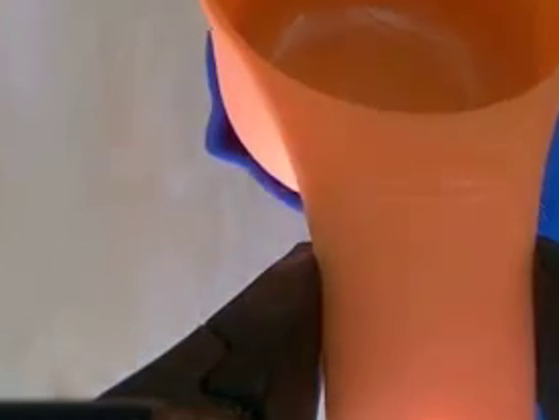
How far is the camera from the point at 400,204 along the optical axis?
0.324 ft

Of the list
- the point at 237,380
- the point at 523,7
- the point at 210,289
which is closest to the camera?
the point at 237,380

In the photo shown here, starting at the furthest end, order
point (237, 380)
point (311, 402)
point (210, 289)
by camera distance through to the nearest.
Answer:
point (210, 289) → point (311, 402) → point (237, 380)

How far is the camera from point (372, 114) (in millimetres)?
104

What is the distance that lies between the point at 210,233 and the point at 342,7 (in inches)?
3.53

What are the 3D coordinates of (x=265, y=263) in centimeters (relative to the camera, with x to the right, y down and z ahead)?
(-0.4, 1.6, 20.3)

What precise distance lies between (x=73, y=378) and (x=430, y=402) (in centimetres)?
14.6

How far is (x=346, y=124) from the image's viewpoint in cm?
10.4

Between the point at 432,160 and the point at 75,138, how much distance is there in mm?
145

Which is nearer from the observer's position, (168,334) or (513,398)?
(513,398)

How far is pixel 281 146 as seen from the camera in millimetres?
106

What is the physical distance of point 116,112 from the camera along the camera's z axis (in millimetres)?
213

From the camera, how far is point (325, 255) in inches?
3.82

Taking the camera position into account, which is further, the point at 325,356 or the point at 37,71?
the point at 37,71

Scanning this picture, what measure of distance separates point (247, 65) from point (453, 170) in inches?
1.47

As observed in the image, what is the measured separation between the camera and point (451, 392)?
92 mm

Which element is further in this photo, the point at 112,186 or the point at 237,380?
the point at 112,186

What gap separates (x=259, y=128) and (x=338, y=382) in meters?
0.045

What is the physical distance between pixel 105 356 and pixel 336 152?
0.133 m

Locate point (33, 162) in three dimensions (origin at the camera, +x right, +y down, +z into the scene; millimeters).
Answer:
(-78, -16, 217)

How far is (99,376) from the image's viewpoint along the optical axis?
209 mm

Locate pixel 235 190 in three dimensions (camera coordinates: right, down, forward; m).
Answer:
(-0.013, -0.006, 0.205)

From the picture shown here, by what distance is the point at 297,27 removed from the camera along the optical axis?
0.141m
